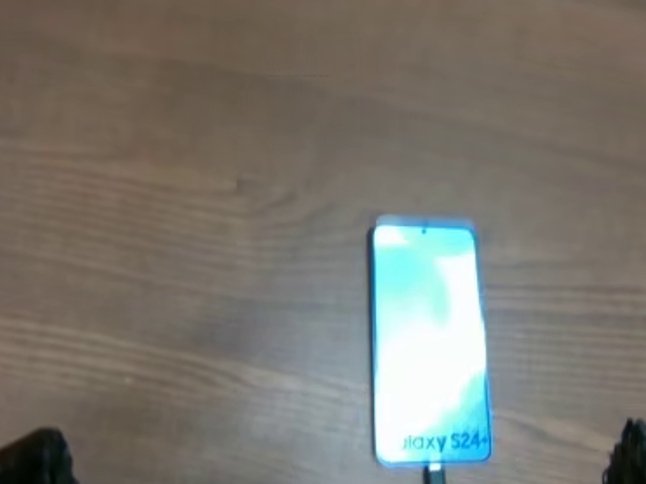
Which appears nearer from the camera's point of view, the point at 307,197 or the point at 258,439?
the point at 258,439

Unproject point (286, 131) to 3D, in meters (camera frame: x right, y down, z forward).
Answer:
(-0.026, -0.080, 0.414)

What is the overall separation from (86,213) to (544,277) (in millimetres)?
318

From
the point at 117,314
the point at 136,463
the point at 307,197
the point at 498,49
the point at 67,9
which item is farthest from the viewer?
the point at 498,49

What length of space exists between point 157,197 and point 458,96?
239mm

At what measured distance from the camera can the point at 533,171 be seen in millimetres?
428

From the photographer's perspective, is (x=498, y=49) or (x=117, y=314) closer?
(x=117, y=314)

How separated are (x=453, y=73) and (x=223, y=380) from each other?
0.953ft

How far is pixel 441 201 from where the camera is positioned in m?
0.411

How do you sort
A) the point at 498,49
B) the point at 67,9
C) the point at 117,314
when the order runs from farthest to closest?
the point at 498,49 → the point at 67,9 → the point at 117,314

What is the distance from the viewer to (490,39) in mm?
463

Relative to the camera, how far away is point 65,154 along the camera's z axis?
0.390m

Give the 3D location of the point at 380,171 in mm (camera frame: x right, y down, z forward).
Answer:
(42, -51, 413)

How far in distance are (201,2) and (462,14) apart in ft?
0.688

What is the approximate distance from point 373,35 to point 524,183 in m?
0.166

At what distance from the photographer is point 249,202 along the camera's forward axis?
39.3cm

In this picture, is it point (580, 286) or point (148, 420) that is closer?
point (148, 420)

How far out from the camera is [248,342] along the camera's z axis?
363 mm

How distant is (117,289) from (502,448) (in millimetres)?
268

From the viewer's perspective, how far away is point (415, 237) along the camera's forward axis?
15.33 inches

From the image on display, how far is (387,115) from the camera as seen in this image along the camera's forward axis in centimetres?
42.8

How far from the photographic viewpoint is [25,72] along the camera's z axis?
1.332 feet

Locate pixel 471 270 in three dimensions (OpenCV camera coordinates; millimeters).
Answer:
(102, 20, 385)
